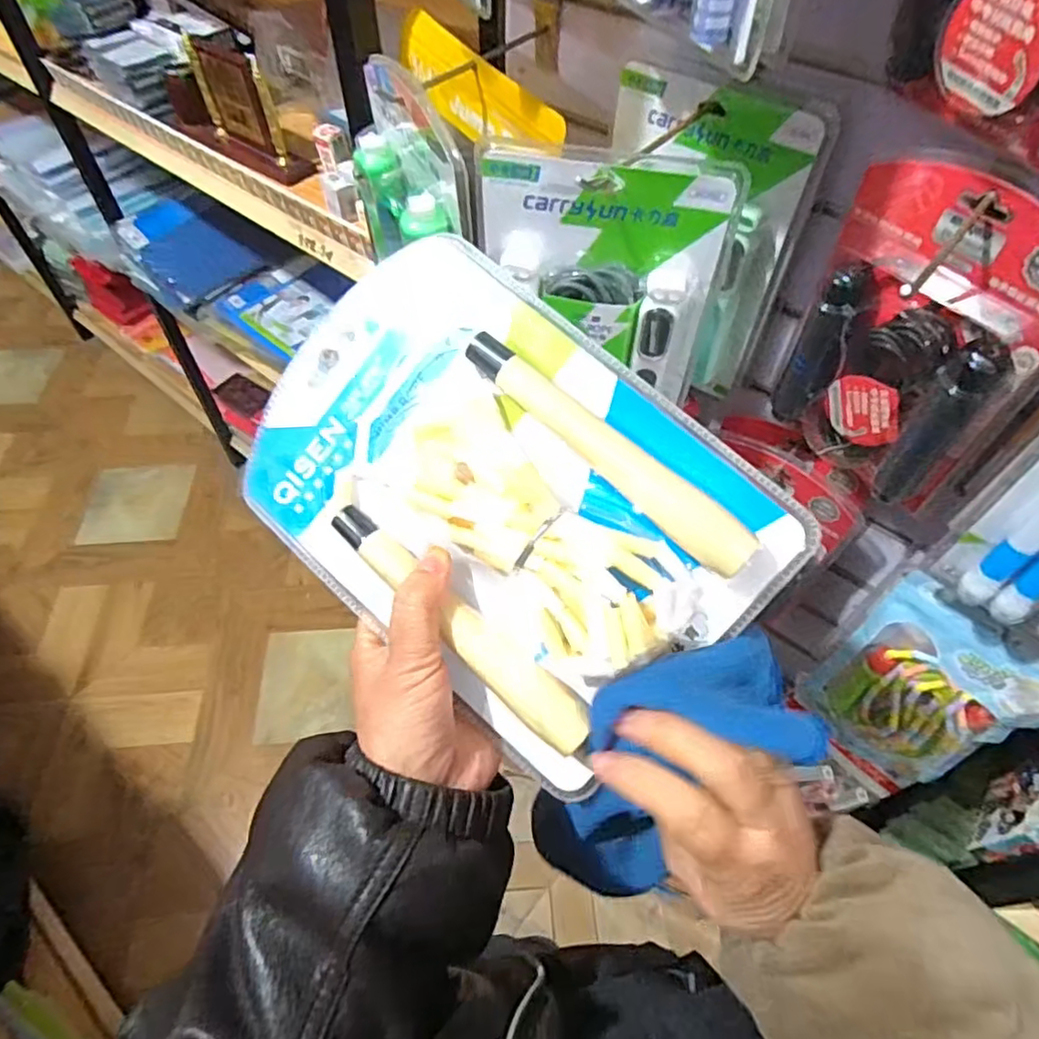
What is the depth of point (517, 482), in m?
0.287
